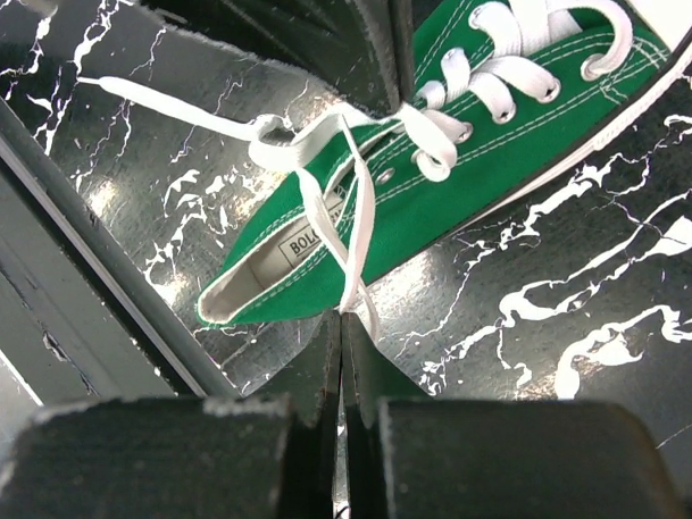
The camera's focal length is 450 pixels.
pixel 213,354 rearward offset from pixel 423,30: 118 millimeters
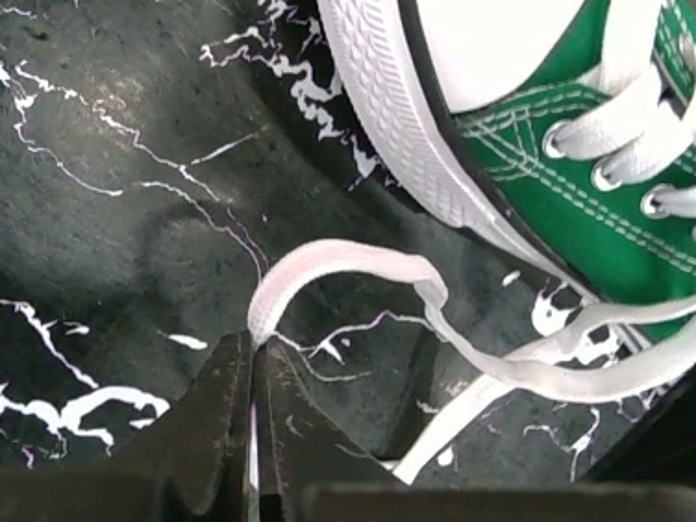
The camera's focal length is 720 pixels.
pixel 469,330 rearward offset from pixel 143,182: 56 millimeters
